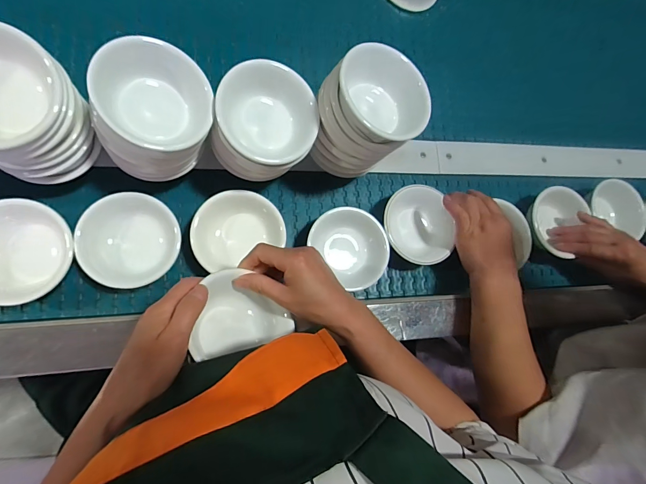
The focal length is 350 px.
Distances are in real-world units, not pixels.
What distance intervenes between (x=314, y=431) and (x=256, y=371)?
0.208ft

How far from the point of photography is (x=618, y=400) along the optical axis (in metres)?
0.337

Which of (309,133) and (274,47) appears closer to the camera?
(309,133)

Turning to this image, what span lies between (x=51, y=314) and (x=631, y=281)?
0.786 metres

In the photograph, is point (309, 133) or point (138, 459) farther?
point (309, 133)

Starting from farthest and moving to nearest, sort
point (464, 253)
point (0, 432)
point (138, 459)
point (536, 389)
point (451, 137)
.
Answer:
point (0, 432)
point (451, 137)
point (464, 253)
point (536, 389)
point (138, 459)

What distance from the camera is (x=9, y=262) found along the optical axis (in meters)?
0.380

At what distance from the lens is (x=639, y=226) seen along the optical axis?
0.590m

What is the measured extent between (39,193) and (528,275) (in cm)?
71.1

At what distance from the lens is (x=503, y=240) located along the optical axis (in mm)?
470

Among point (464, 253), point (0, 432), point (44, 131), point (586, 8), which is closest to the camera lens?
point (44, 131)

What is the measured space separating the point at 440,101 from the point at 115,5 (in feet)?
1.689

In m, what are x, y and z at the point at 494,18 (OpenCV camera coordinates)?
(0.313, -0.409, 0.657)

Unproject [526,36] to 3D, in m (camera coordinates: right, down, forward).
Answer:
(0.373, -0.378, 0.663)

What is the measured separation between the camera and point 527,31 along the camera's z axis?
26.27 inches

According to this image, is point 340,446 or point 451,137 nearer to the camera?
point 340,446

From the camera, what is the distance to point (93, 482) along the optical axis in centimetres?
18.3

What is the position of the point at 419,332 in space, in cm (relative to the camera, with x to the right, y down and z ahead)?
(13.0, 12.2, 47.1)

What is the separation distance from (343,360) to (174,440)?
121 millimetres

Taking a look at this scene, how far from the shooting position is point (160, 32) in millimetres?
489

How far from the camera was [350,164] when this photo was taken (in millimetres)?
438

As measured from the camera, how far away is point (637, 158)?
0.647m

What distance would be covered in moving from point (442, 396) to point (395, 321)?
0.115 m
